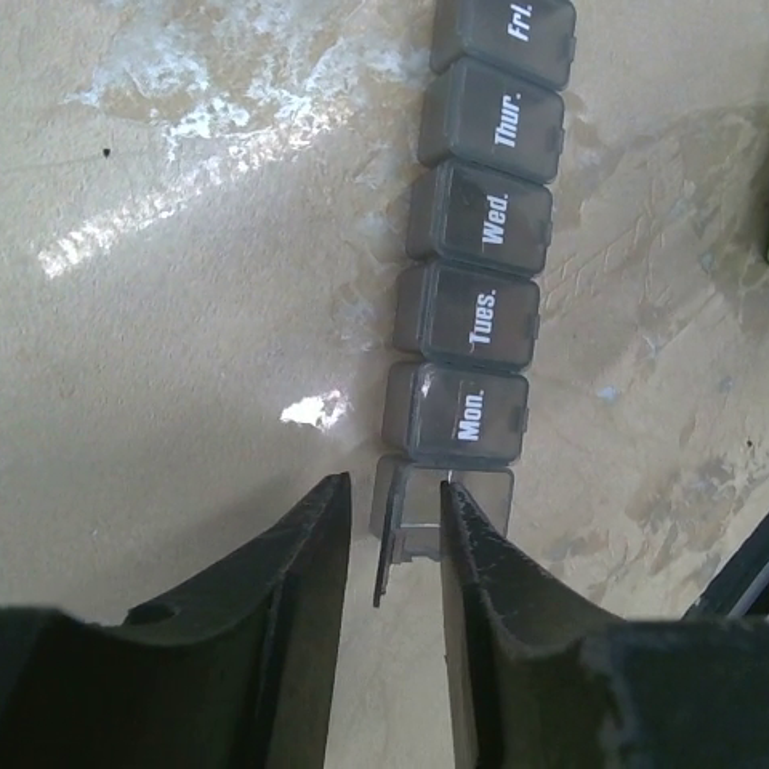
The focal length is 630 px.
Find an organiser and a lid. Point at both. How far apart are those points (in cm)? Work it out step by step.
Organiser: at (473, 311), depth ≈ 17.8 cm
Lid: at (383, 539), depth ≈ 18.2 cm
Gap across the image ≈ 7.1 cm
Depth gap = 18.2 − 17.8 = 0.4 cm
Straight-line distance = √(gap across the image² + depth gap²) = √(7.1² + 0.4²) = 7.1 cm
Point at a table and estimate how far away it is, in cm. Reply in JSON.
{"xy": [146, 319], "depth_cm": 15.8}
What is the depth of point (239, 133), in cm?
16.6
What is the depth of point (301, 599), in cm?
8.6
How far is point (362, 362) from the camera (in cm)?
18.8
